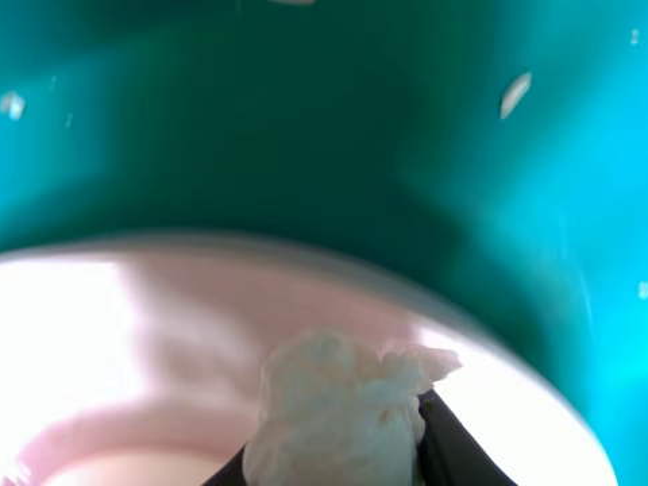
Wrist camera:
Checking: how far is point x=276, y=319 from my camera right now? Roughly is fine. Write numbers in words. Nine centimetres
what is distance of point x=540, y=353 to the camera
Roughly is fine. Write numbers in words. Ten centimetres
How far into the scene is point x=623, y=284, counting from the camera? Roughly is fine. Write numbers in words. Eight centimetres
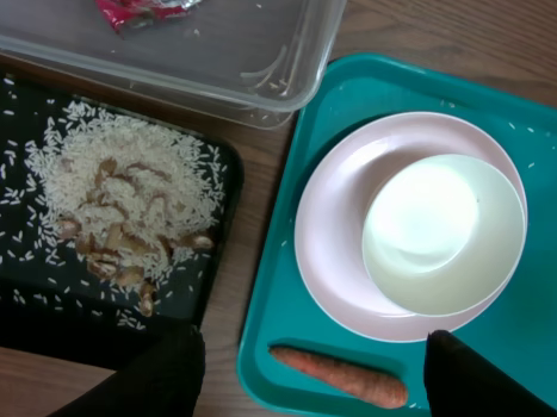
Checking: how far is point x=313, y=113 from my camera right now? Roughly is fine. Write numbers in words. Twenty-nine centimetres
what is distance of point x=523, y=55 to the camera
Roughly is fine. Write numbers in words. Twenty-nine centimetres
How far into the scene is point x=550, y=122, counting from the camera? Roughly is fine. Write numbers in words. Twenty-nine centimetres
